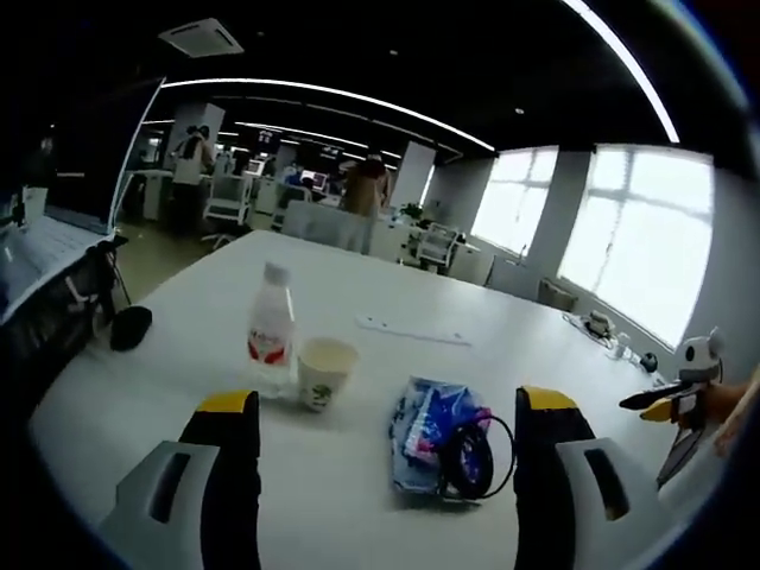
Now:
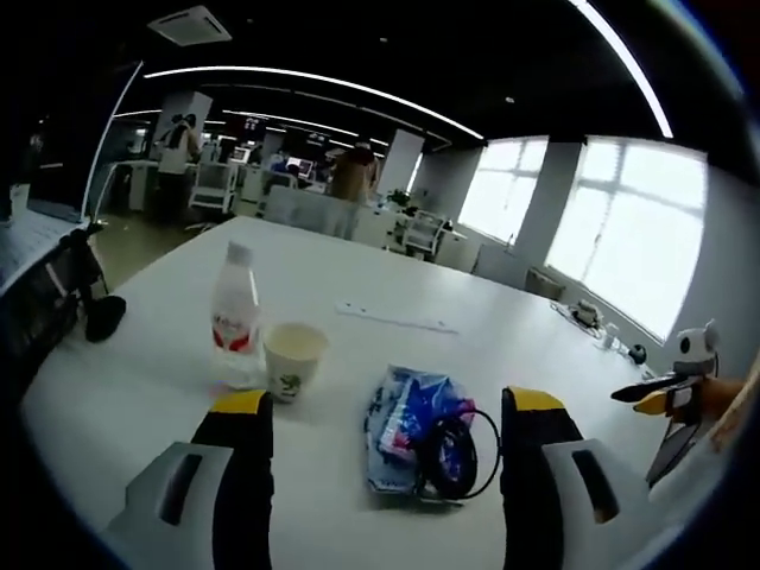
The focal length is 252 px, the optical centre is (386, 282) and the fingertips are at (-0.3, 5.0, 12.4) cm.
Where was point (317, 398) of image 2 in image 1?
[346, 407]
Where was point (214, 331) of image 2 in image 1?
[249, 345]
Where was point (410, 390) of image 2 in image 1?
[431, 399]
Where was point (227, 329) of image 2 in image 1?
[263, 343]
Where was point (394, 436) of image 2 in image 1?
[418, 441]
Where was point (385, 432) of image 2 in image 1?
[409, 438]
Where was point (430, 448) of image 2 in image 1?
[452, 452]
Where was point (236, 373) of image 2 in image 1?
[268, 384]
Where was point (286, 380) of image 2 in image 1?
[317, 390]
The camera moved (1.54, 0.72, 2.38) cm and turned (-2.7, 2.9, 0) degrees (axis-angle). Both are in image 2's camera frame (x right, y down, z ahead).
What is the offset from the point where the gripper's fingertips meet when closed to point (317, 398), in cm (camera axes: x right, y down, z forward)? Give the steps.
In image 1: (346, 407)
Lens distortion: too large to triangulate
Depth: about 28.2 cm
Right of the camera: about -8.7 cm
Down from the camera: about 14.5 cm
From the fingertips = (right, down, depth) - fingertips = (-8.7, 14.5, 28.2) - (-0.3, 5.0, 12.4) = (-8.4, 9.5, 15.8) cm
If I closed now, would that point be between the fingertips? no
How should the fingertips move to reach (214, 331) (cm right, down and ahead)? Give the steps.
In image 1: (249, 345)
Lens distortion: too large to triangulate
Depth: about 21.2 cm
Right of the camera: about -17.9 cm
Down from the camera: about 5.2 cm
From the fingertips = (right, down, depth) - fingertips = (-17.9, 5.2, 21.2) - (-0.3, 5.0, 12.4) = (-17.6, 0.2, 8.8) cm
If I closed now, would that point be between the fingertips? no
